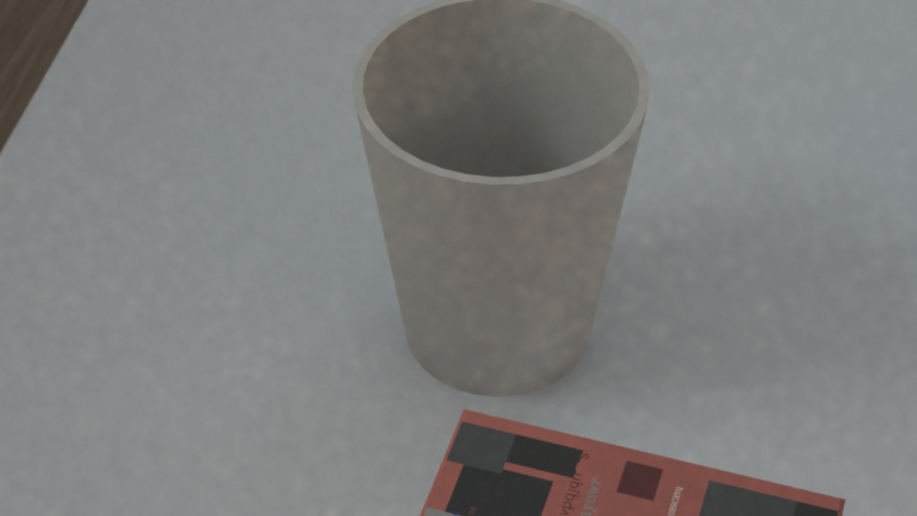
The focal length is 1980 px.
The camera's distance to the cup located at 499,240 comes out to 55.5 centimeters.
Seen from the camera, point 631,177 lies at a depth of 68.8 centimeters.
A string stretched from point 546,342 to the cup located at 499,240 would measure 5.6 centimeters.
The image puts point 895,34 at a depth of 74.3 centimeters.
Measured from the camera, point 569,21 is 59.1 centimeters away.
A straight line from point 895,34 to point 443,233 would be 26.2 centimeters long.
A string stretched from point 569,21 to point 8,211 would measure 21.3 centimeters.
